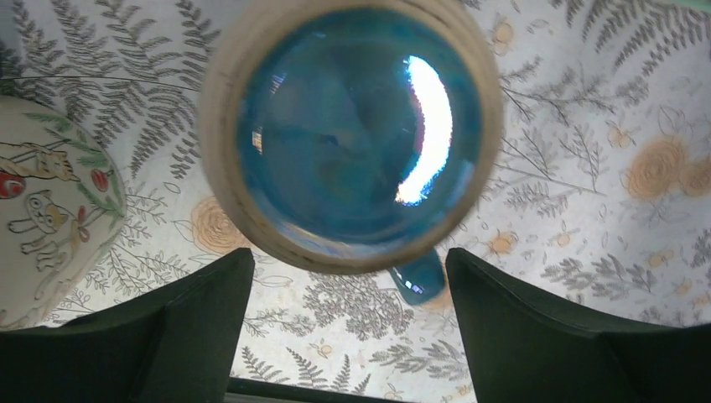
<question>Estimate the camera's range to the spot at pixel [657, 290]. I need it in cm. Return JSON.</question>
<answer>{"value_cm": 29.2}</answer>
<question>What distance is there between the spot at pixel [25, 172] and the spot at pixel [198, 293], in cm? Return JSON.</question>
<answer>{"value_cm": 9.9}</answer>
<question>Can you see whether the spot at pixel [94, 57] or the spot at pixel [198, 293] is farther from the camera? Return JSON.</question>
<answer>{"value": "spot at pixel [94, 57]"}</answer>
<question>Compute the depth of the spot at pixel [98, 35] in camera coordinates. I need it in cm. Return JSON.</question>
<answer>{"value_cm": 17.0}</answer>
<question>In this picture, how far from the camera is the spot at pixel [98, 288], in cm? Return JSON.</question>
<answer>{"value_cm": 21.5}</answer>
